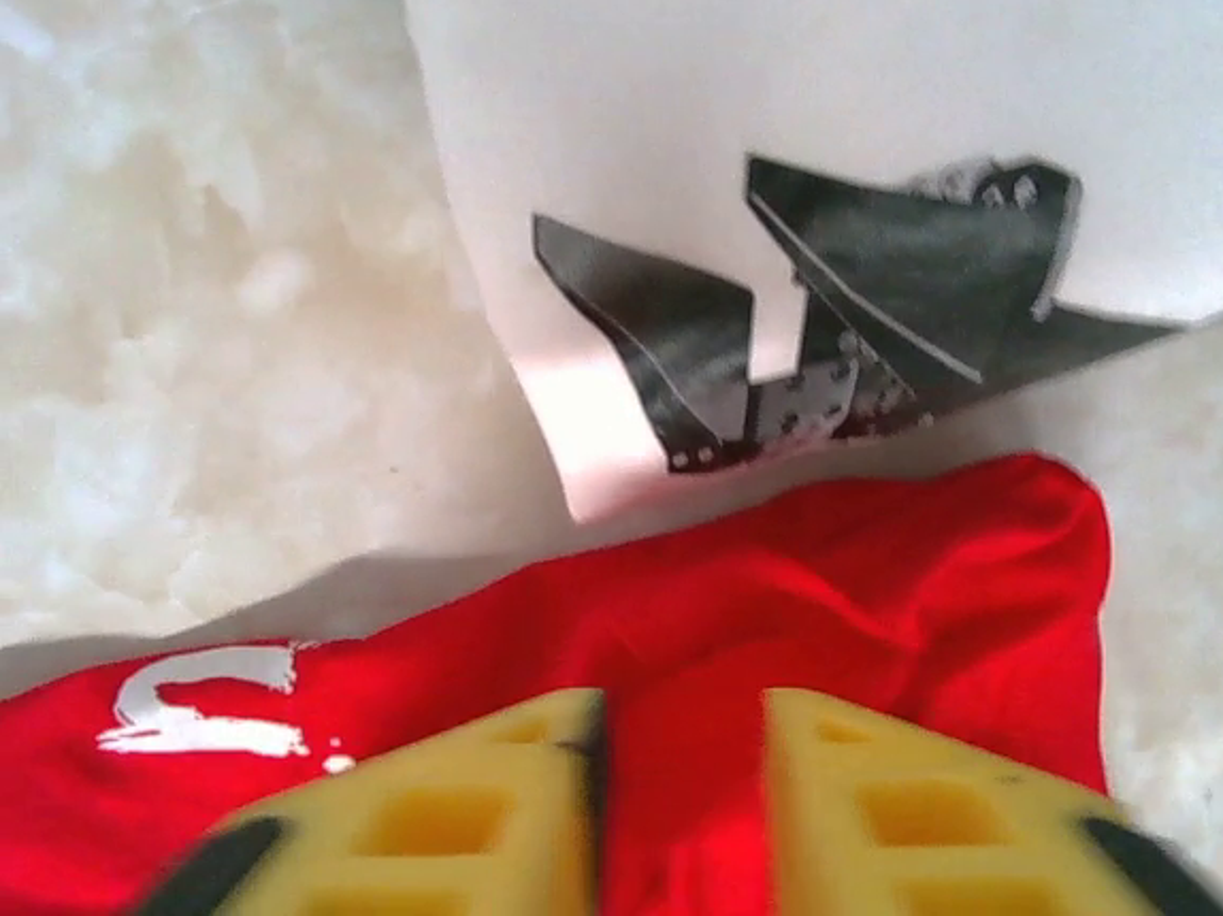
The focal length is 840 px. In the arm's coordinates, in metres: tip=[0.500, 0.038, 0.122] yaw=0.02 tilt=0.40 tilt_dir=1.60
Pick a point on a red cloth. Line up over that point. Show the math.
Red cloth: pixel (938, 601)
Going straight down, the gripper lands at: (683, 547)
Offset right in the image ≈ 0.055 m
Offset up in the image ≈ -0.010 m
Image right, in the arm's axes = (cos(yaw), sin(yaw)) = (cos(0.02), sin(0.02)) = (1.000, 0.020)
Image up, in the arm's axes = (-sin(yaw), cos(yaw)) = (-0.020, 1.000)
Move = offset right × image right + offset up × image up = 0.055 × (1.000, 0.020) + (-0.010) × (-0.020, 1.000) = (0.055, -0.009) m
Target = tip + move = (0.500, 0.038) + (0.055, -0.009) = (0.555, 0.029) m
Length of the move = √(0.055² + (-0.009)²) = 0.056 m
Lined up to begin with (within 0.02 m)? 0.056 ≥ 0.02, so no
